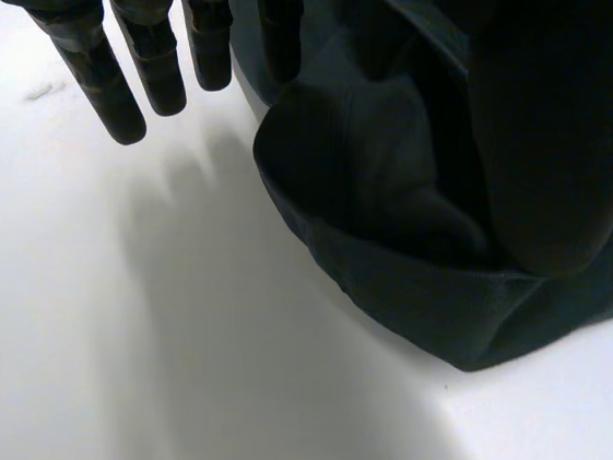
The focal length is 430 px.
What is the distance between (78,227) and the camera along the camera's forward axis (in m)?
0.204

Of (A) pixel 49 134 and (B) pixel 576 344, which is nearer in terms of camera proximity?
(B) pixel 576 344

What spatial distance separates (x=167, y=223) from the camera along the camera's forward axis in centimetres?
20.2

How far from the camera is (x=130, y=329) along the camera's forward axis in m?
0.182

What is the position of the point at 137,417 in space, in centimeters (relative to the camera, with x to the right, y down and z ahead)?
(-6.7, 7.5, 16.7)

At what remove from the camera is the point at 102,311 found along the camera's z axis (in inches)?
7.31

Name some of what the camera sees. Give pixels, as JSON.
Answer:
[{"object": "shorts", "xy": [401, 237]}]

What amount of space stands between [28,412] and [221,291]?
0.092 m

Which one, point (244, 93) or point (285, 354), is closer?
point (285, 354)

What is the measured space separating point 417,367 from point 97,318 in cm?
13.7

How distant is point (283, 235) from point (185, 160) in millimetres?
67

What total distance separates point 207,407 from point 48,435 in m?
0.065

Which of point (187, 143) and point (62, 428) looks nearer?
point (62, 428)

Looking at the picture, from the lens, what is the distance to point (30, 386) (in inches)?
6.87

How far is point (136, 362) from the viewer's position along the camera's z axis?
6.92 inches

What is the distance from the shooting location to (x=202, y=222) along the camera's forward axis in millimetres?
200

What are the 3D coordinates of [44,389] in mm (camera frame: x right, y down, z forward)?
(-109, 67, 174)

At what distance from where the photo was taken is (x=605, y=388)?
161 mm
